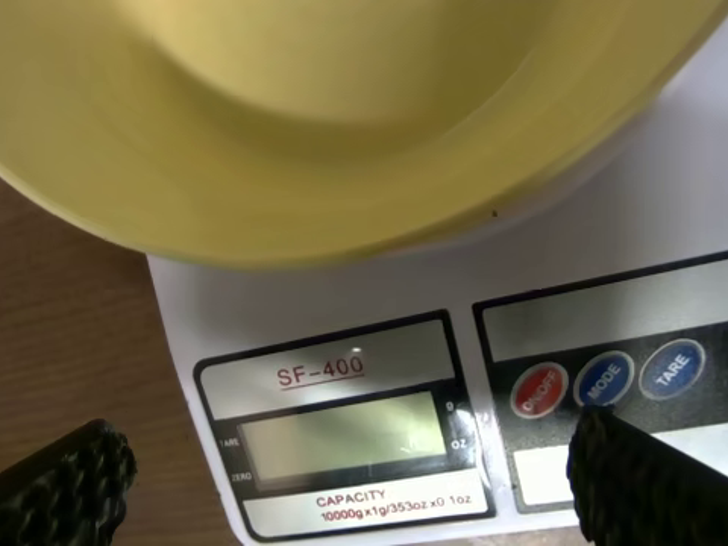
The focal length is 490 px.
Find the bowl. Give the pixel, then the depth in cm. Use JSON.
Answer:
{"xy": [314, 137], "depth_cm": 9.8}

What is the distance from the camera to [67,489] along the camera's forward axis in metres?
0.077

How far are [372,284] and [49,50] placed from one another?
7.7cm

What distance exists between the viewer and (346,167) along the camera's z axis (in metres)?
0.094

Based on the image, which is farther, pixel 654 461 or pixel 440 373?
pixel 440 373

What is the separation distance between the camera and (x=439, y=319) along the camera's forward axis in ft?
0.381

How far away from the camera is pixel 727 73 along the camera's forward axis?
0.325 ft

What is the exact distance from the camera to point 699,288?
10.7 cm

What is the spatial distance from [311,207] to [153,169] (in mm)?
27

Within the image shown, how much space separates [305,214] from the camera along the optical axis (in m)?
0.074

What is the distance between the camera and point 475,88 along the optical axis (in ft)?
0.301

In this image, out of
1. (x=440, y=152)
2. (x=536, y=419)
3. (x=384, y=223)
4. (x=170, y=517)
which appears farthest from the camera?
(x=170, y=517)

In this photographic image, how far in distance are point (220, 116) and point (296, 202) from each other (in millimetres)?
34

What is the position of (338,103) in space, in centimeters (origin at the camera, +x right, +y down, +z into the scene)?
(-0.5, -3.4, 9.8)

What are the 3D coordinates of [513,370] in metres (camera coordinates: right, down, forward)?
(0.035, 0.023, 0.116)

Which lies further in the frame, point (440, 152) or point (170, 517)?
point (170, 517)

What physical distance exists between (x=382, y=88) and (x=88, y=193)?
0.187ft

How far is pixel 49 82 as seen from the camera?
0.258ft

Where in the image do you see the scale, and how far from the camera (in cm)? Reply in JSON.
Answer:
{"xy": [346, 304], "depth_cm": 11.9}
